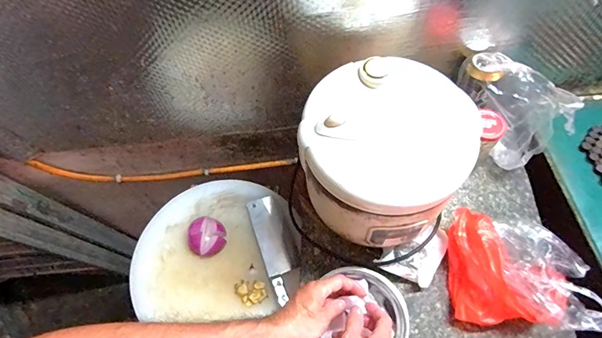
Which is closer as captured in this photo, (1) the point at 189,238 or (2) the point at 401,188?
(2) the point at 401,188

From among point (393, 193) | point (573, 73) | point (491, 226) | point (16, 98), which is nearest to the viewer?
point (393, 193)

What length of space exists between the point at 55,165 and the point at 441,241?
0.884m

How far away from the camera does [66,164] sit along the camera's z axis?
33.22 inches

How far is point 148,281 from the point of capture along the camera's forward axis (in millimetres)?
690

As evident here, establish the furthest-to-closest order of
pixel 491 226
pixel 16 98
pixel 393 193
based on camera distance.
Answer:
1. pixel 16 98
2. pixel 491 226
3. pixel 393 193

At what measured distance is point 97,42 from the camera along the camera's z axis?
560 mm

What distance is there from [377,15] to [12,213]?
96.1 centimetres

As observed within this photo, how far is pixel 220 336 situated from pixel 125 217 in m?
0.862

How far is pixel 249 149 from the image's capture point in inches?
34.33

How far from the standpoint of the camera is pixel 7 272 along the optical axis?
122.7cm

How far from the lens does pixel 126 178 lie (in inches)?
36.67

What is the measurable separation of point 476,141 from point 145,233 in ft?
2.158

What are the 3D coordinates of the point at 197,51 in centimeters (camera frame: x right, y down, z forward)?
(-17.5, -19.9, 59.1)

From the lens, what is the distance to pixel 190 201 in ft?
2.548

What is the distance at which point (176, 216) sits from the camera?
76.0 centimetres

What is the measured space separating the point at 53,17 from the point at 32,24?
3.7 cm

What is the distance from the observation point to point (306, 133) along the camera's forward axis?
50.3cm

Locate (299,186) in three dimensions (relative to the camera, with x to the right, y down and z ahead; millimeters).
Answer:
(-3, 36, 708)

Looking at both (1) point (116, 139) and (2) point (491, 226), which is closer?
(2) point (491, 226)

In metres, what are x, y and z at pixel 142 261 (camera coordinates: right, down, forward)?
(-0.320, 0.186, 0.703)

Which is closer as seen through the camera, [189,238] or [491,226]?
[491,226]

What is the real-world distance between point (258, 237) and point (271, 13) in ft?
1.436
